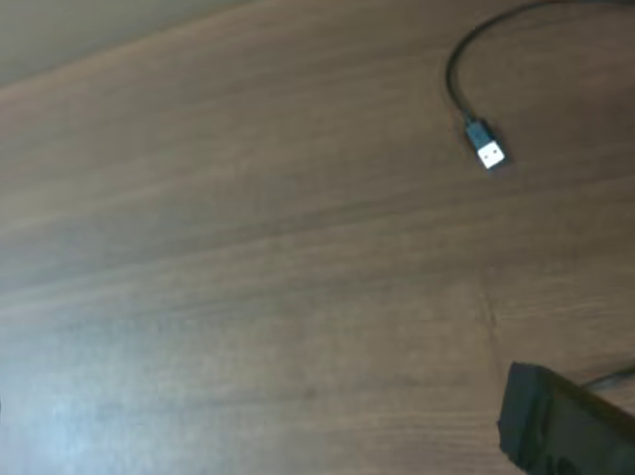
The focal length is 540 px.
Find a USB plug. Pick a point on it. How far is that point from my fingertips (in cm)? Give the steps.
Where the fingertips would meet: pixel (257, 390), depth ≈ 9.5 cm
USB plug: pixel (485, 144), depth ≈ 32.2 cm
Forward = object depth − fingertip depth = 32.2 − 9.5 = 22.7 cm
Right of the fingertips ≈ 13.7 cm
Down from the fingertips ≈ -6.5 cm
Straight-line distance = √(forward² + right² + down²) = √(22.7² + 13.7² + (-6.5)²) = 27.3 cm
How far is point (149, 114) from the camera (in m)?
0.447
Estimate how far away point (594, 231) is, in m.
0.282
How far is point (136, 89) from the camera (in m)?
0.468
